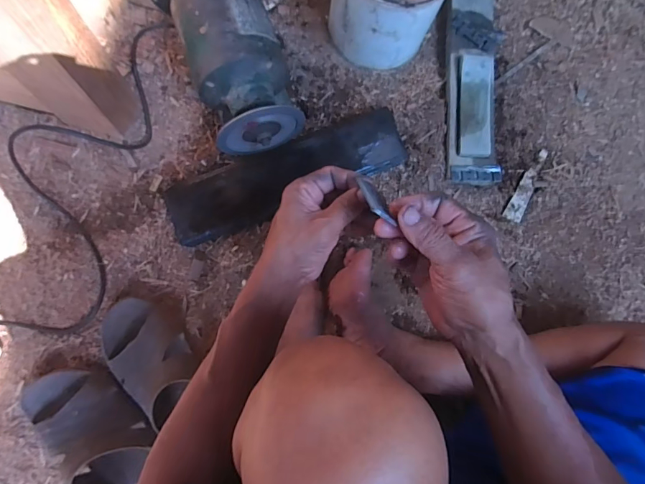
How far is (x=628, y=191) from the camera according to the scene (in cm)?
67.7

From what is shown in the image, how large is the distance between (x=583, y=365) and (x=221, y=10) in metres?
0.64

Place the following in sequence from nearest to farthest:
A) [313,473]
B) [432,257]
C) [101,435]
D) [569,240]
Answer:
[313,473], [432,257], [101,435], [569,240]

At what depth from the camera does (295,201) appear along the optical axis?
39.4 centimetres

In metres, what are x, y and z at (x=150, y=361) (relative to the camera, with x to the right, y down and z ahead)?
(-0.244, 0.167, 0.609)

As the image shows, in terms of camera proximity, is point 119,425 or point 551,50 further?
point 551,50

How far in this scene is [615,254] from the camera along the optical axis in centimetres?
65.5

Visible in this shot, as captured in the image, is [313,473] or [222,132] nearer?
[313,473]

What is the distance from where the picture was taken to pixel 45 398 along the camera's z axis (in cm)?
63.1

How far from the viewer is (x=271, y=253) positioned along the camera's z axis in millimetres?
387

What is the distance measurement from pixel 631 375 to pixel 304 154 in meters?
0.52

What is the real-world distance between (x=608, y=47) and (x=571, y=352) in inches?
23.67

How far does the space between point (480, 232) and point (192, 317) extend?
485mm

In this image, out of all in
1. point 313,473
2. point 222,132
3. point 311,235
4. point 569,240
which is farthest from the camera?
point 569,240

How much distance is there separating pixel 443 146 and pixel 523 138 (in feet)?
0.51

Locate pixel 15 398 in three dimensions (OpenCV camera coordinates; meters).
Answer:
(-0.452, 0.226, 0.646)

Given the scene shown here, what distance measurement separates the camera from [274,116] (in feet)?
1.75

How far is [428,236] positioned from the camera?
0.31m

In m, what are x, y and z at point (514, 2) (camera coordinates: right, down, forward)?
(0.371, -0.463, 0.721)

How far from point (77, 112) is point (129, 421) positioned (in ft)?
1.51

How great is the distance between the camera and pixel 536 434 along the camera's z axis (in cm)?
32.1

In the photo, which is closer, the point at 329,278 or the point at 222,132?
the point at 222,132

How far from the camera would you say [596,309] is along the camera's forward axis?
2.105 feet
